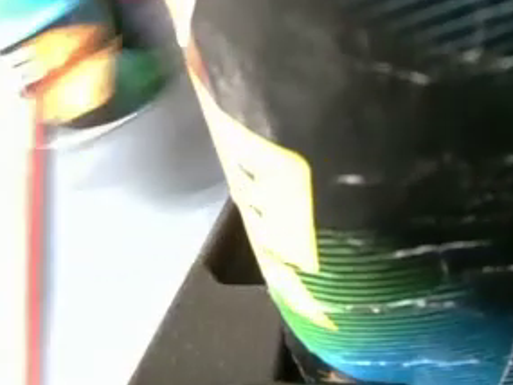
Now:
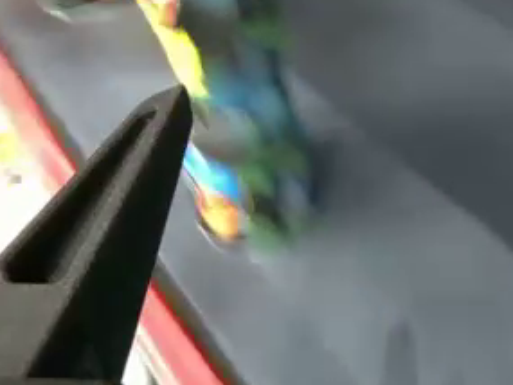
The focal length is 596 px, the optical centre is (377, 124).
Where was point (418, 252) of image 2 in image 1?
out of view
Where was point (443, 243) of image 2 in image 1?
out of view
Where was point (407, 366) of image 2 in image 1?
out of view
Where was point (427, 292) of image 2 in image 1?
out of view
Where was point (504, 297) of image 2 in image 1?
out of view
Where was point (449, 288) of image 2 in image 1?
out of view
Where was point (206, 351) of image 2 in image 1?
out of view
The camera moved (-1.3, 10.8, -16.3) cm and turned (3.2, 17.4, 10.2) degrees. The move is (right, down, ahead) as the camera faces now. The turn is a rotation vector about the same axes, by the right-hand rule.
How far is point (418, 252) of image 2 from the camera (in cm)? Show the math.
In image 1: out of view, so can't triangulate
Estimated depth ≈ 32.1 cm
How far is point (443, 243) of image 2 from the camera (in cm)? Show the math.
In image 1: out of view, so can't triangulate
Estimated depth ≈ 32.5 cm
